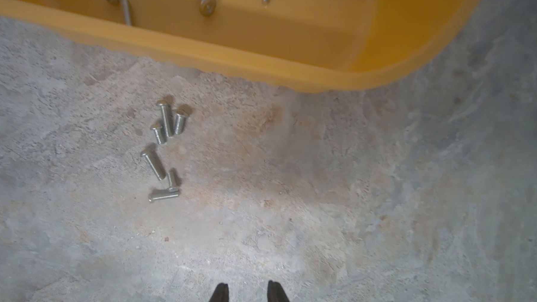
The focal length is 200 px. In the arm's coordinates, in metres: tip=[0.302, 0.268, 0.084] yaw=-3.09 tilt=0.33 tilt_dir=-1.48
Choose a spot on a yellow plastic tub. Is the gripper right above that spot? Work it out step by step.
Yellow plastic tub: pixel (325, 38)
Spot straight below the gripper: (250, 230)
Offset right in the picture ≈ 0.052 m
Offset up in the picture ≈ 0.132 m
Picture right, in the arm's axes = (cos(yaw), sin(yaw)) = (cos(-3.09), sin(-3.09)) = (-0.999, -0.052)
Picture up, in the arm's axes = (-sin(yaw), cos(yaw)) = (0.052, -0.999)
Move = offset right · picture right + offset up · picture up = 0.052 · (-0.999, -0.052) + 0.132 · (0.052, -0.999) = (-0.045, -0.135) m
Goal = tip + move = (0.302, 0.268) + (-0.045, -0.135) = (0.257, 0.133) m
Distance to move = √((-0.045)² + (-0.135)²) = 0.142 m
Lined up (within 0.02 m)? 0.142 ≥ 0.02, so no
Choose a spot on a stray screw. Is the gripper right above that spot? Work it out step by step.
Stray screw: pixel (182, 116)
Spot straight below the gripper: (250, 230)
Offset right in the picture ≈ -0.050 m
Offset up in the picture ≈ 0.084 m
Picture right, in the arm's axes = (cos(yaw), sin(yaw)) = (cos(-3.09), sin(-3.09)) = (-0.999, -0.052)
Picture up, in the arm's axes = (-sin(yaw), cos(yaw)) = (0.052, -0.999)
Move = offset right · picture right + offset up · picture up = -0.050 · (-0.999, -0.052) + 0.084 · (0.052, -0.999) = (0.054, -0.081) m
Goal = tip + move = (0.302, 0.268) + (0.054, -0.081) = (0.356, 0.187) m
Distance to move = √(0.054² + (-0.081)²) = 0.097 m
Lined up (within 0.02 m)? 0.097 ≥ 0.02, so no
